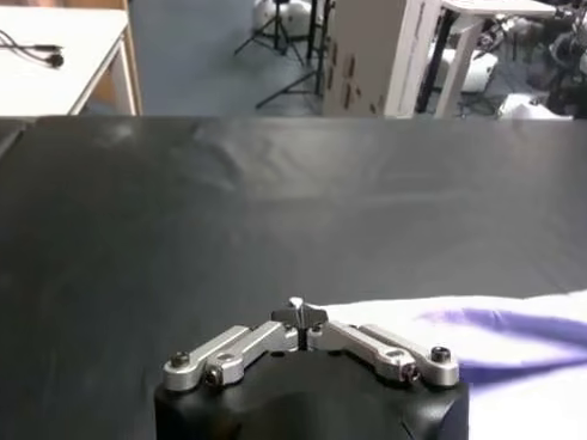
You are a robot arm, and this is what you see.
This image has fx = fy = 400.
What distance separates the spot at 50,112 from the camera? 53.5 cm
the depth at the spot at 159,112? 222.8 cm
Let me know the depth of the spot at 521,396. 26.9 cm
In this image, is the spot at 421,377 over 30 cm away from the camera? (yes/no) no
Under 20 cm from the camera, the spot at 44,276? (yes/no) no
